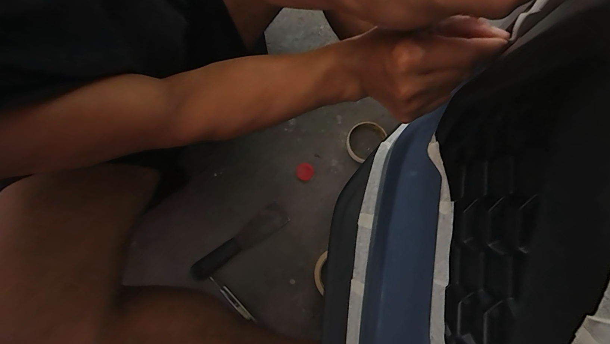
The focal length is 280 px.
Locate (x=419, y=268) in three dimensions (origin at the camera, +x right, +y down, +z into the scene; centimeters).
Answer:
(11.5, 9.7, 28.4)

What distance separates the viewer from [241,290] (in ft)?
1.687

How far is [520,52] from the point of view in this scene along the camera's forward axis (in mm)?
215

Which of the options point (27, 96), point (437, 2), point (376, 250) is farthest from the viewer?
point (376, 250)

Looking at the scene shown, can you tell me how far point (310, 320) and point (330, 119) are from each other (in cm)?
38.1

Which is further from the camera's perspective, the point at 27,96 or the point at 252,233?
the point at 252,233

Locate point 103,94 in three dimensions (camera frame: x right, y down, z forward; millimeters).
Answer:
(-175, -68, 246)

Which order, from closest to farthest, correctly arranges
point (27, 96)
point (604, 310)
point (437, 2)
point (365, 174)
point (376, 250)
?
1. point (604, 310)
2. point (437, 2)
3. point (27, 96)
4. point (376, 250)
5. point (365, 174)

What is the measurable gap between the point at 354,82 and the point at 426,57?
0.084m

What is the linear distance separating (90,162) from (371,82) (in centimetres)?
28.2

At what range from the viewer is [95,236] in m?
0.338

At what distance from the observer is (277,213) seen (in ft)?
1.789

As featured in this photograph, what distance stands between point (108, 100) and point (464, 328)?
36.7 centimetres

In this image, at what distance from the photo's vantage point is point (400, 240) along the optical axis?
0.298m

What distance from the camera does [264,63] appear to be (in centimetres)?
29.9

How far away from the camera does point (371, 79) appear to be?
26.4 cm

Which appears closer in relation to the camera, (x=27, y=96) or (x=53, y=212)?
(x=27, y=96)

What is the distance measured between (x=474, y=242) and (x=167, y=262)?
50.7cm

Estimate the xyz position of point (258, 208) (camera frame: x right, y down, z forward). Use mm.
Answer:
(-89, 71, 549)

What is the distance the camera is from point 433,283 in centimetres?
27.8

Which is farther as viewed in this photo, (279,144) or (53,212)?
(279,144)

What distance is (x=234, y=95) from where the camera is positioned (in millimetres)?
292

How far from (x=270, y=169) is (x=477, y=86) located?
15.45 inches
